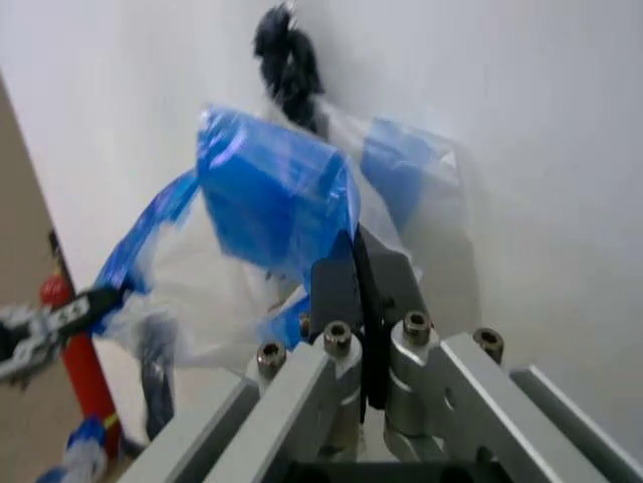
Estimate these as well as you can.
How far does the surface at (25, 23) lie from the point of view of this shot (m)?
0.619 meters
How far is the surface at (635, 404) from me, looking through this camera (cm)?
29.3 centimeters
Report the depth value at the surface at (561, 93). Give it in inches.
10.5 inches
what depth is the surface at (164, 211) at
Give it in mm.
281 millimeters
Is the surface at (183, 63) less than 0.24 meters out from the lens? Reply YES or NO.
NO
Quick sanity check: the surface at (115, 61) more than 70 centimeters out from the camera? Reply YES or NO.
NO
